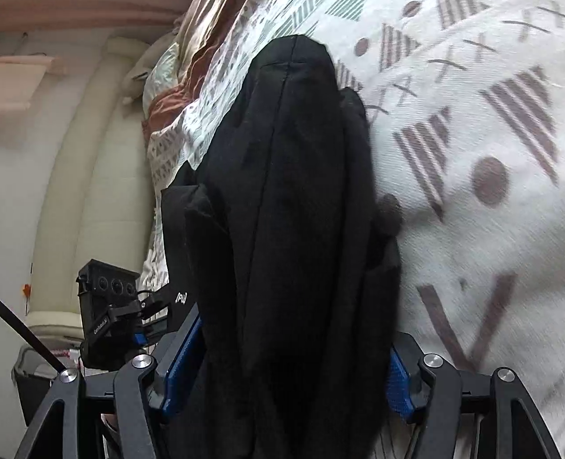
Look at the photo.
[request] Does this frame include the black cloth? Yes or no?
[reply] Yes.
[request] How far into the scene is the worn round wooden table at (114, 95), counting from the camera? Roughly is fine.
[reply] I can't spot any worn round wooden table.
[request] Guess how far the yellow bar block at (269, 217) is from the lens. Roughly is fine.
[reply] This photo doesn't show any yellow bar block.
